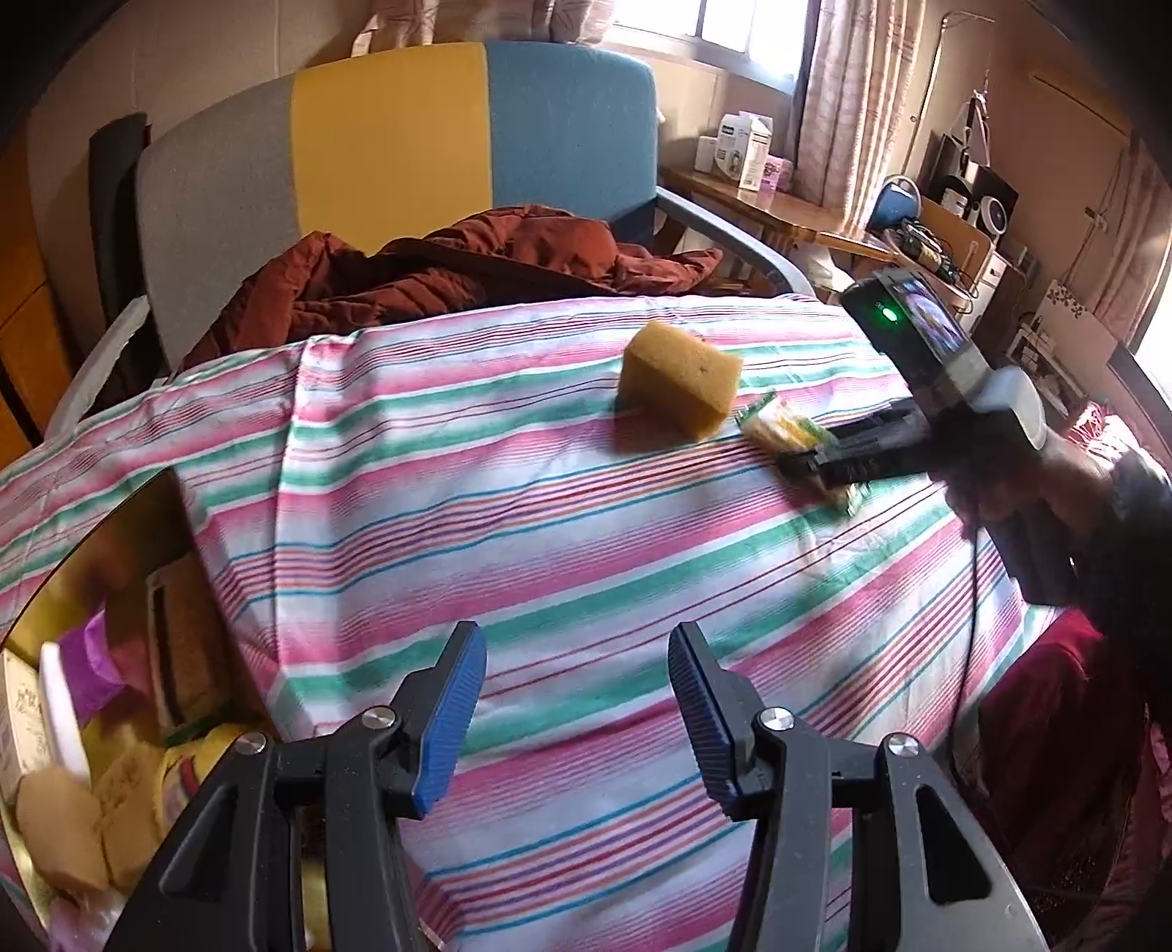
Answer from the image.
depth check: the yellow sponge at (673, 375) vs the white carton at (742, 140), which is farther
the white carton
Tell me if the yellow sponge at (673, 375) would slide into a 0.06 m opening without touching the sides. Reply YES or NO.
NO
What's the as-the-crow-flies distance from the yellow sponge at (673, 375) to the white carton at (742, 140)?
1.134 m
